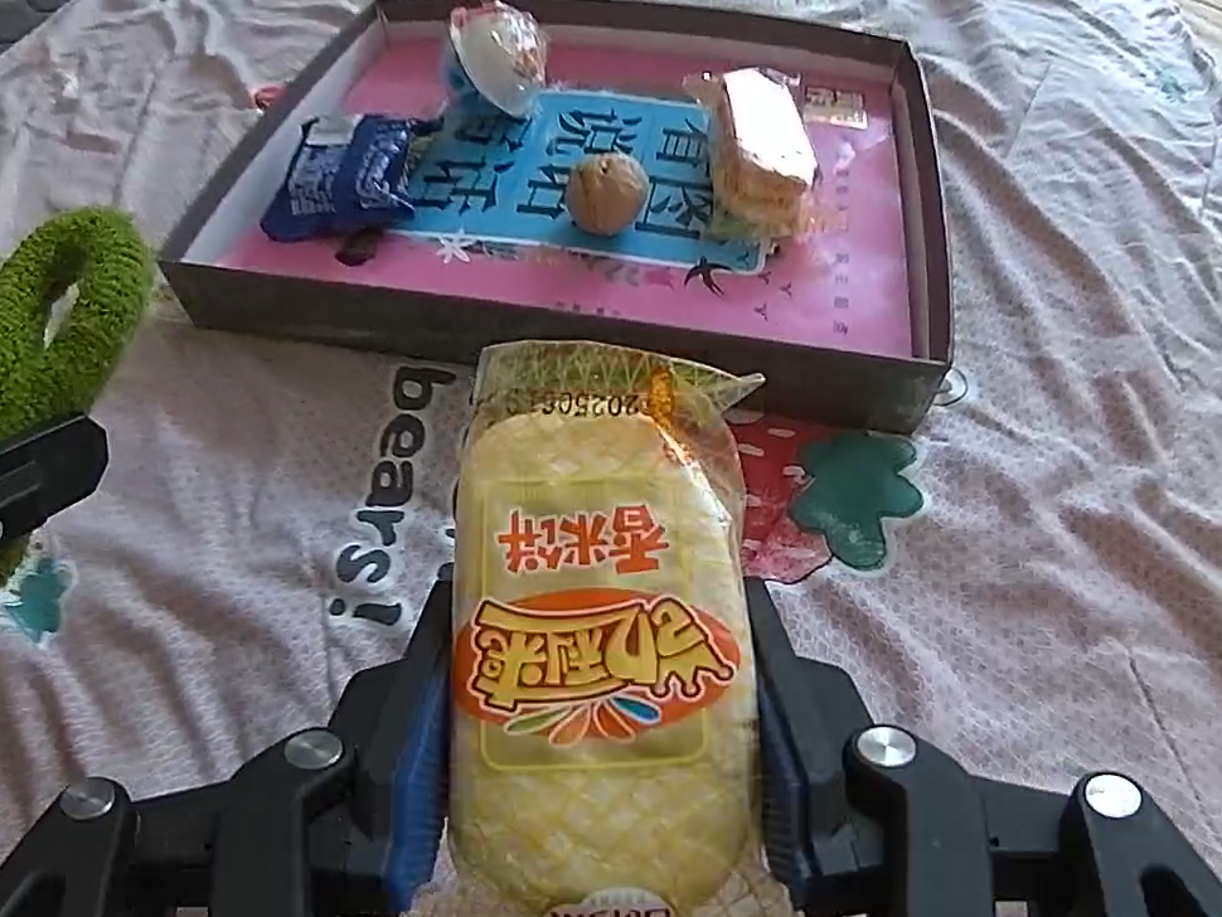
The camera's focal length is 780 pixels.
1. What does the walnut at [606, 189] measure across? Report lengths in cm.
About 3.2 centimeters across.
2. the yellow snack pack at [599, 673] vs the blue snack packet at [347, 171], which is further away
Farther: the blue snack packet
